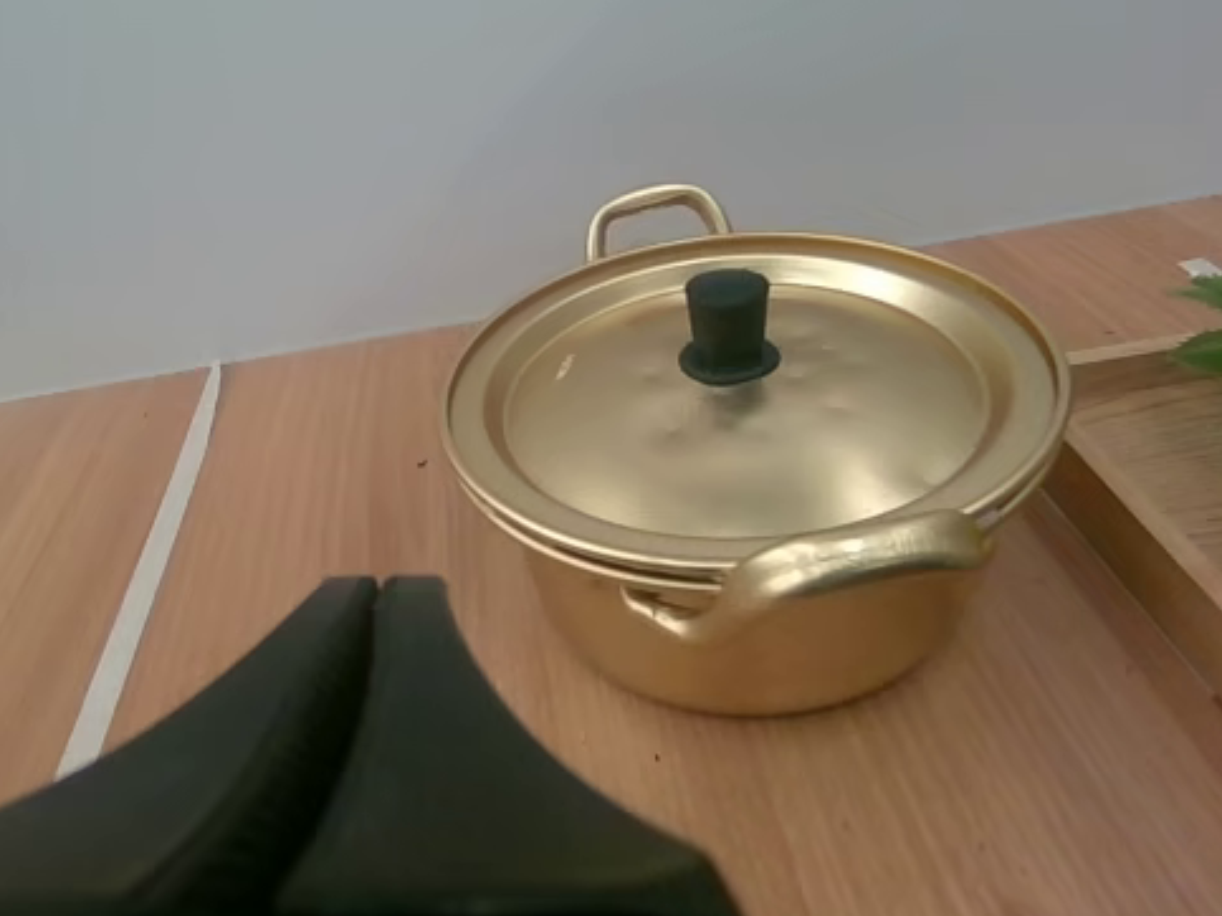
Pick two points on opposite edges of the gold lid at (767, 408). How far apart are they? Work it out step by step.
True size: about 17.1 cm
Edge pixels: (484, 327), (1034, 485)
Size in pixels = sqrt((1034 - 484)^2 + (485 - 327)^2) = 572 px
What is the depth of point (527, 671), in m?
0.299
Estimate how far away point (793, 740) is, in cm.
26.3
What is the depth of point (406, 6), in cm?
42.1
